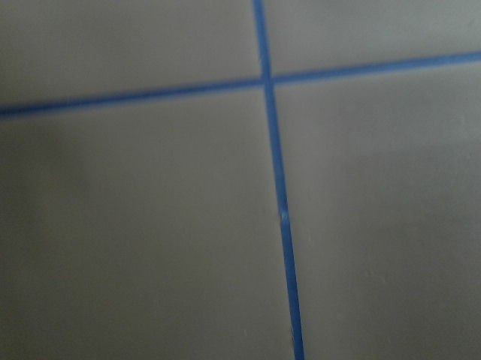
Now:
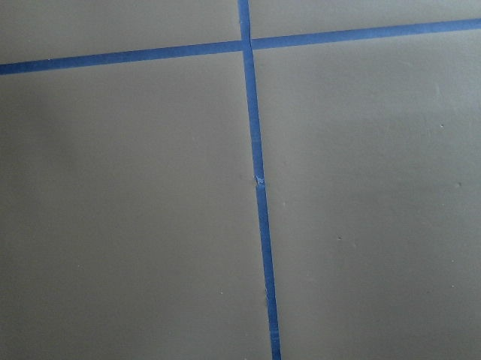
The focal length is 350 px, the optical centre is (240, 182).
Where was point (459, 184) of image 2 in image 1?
out of view
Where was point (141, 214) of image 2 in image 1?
[163, 252]
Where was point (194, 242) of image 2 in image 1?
[217, 280]
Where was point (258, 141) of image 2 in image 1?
[281, 176]
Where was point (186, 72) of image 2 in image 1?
[207, 109]
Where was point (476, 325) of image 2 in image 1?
out of view
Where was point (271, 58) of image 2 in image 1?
[293, 94]
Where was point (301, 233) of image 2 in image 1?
[327, 269]
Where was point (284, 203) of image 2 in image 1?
[309, 238]
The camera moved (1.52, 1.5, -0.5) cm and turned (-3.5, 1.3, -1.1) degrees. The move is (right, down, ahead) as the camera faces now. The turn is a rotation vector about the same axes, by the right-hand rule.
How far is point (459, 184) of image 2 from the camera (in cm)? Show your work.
Same point in image 1: out of view, so can't triangulate
Depth by eye ≈ 36.3 cm
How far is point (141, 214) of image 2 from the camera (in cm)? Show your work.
Same point in image 1: (163, 252)
Lens distortion: small
Without the rotation = (163, 252) rotated by (3.5, -1.3, 1.1) degrees = (154, 229)
Parallax in y = 229 - 214 = 15 px
Pixels from centre = 229 - 182 = 47 px
Depth = (focal length · move down - pixels from centre · move ahead) / parallax = (350 · 1.5 - 47 · (-0.5)) / 15 = (525 - (-23.5)) / 15 = 548.5 / 15 = 36.6 cm
